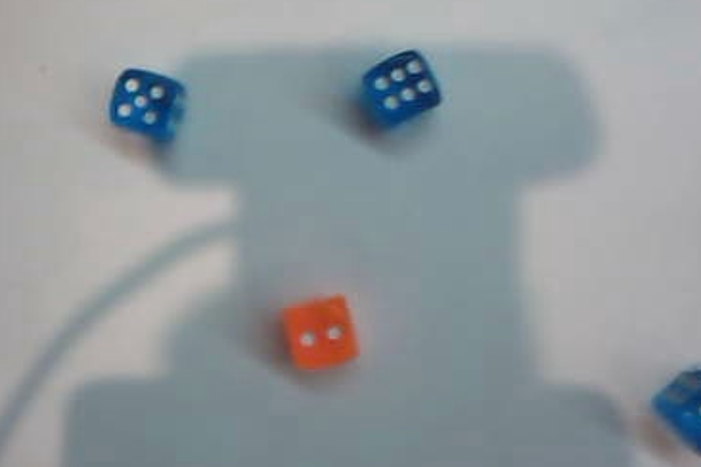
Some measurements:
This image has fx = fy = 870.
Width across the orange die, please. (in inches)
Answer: About 0.5 inches across.
